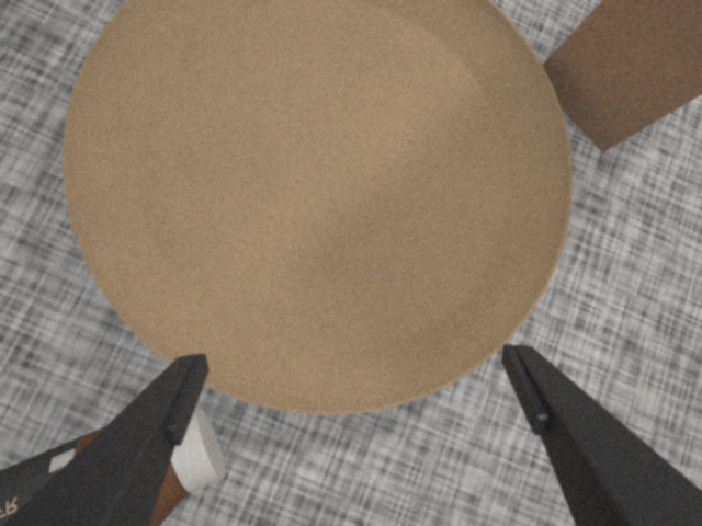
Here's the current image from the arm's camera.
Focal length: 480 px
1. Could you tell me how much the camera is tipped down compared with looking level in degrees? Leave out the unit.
78
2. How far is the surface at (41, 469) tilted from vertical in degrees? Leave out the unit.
38
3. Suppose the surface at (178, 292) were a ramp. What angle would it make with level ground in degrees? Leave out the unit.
27
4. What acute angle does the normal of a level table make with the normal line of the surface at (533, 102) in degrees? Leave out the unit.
36
